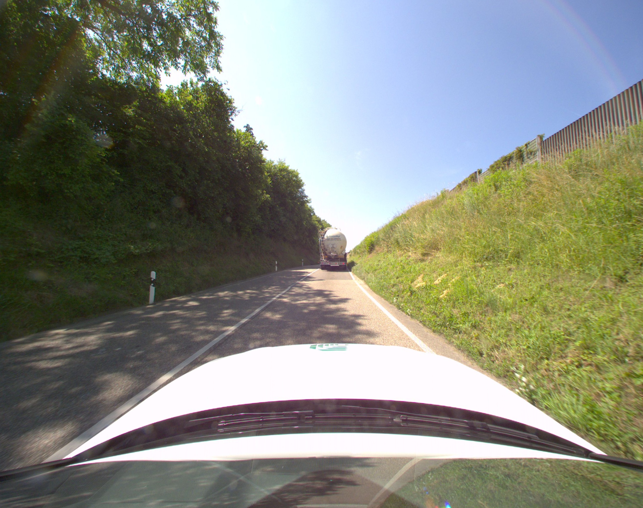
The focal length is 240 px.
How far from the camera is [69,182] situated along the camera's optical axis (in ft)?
24.9

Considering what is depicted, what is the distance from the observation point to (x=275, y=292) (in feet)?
30.7

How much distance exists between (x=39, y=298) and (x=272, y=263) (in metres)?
18.5

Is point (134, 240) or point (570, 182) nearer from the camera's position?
point (570, 182)

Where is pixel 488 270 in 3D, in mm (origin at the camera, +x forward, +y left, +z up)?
(5838, -3953, -434)

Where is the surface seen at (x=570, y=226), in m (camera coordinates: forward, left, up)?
(4.87, -4.96, 0.51)

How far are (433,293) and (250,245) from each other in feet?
61.4

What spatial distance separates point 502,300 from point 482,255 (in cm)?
243

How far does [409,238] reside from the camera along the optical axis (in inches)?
435

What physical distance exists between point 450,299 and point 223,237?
46.7 feet

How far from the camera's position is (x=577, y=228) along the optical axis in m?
4.64

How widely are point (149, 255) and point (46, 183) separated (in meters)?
3.64

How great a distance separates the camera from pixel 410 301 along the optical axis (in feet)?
22.4

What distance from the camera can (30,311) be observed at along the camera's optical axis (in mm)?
5344

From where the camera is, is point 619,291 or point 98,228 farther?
point 98,228

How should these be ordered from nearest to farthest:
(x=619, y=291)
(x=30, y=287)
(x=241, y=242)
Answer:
(x=619, y=291)
(x=30, y=287)
(x=241, y=242)

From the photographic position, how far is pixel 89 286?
22.6ft

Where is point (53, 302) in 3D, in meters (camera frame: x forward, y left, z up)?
(5.83, 6.59, -1.20)

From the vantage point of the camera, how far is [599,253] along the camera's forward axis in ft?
12.9

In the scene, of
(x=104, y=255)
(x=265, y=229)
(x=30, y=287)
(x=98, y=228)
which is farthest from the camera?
(x=265, y=229)

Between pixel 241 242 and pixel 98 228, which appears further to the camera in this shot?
pixel 241 242

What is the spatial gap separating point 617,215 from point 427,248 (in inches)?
216

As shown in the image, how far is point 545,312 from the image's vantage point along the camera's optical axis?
371 cm
